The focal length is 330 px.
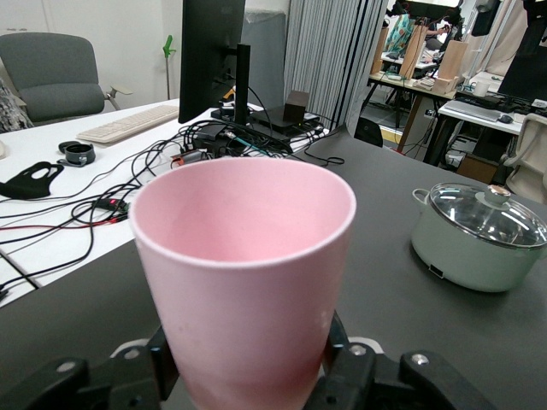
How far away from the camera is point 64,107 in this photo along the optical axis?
1.784 m

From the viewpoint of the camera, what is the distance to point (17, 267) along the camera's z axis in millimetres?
593

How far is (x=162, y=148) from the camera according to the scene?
106.5 centimetres

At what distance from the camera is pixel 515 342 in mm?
591

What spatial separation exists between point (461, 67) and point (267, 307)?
2750 millimetres

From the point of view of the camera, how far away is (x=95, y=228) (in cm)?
70.8

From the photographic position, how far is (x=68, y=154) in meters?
0.902

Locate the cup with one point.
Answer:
(246, 256)

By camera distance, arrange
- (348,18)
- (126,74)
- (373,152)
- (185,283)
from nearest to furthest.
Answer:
(185,283), (373,152), (348,18), (126,74)

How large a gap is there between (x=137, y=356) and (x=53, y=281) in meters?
0.578

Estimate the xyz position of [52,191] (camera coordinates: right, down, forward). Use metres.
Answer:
(-0.545, -0.041, 0.799)

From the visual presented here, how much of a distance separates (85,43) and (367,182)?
1782 mm

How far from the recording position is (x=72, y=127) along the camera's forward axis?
3.657ft

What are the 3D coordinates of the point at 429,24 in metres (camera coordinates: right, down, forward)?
(1.131, -1.363, 2.425)

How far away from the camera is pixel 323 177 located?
0.403 feet

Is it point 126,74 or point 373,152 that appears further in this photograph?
point 126,74

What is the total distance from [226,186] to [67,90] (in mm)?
2102
